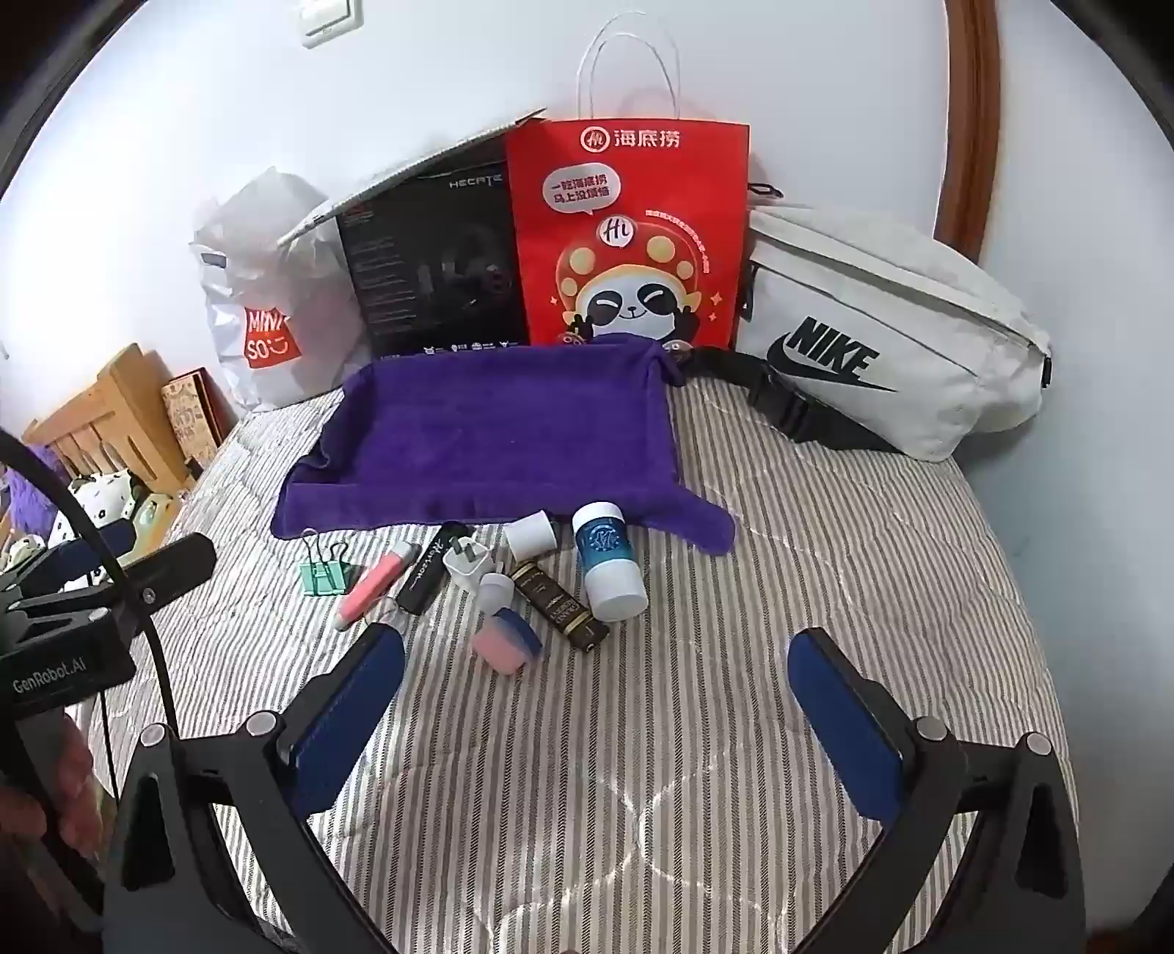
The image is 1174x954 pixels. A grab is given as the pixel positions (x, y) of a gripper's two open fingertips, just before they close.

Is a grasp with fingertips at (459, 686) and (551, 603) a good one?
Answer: Yes

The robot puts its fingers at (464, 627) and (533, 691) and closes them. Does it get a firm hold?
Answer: Yes

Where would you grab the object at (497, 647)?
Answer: [[464, 684], [550, 609]]

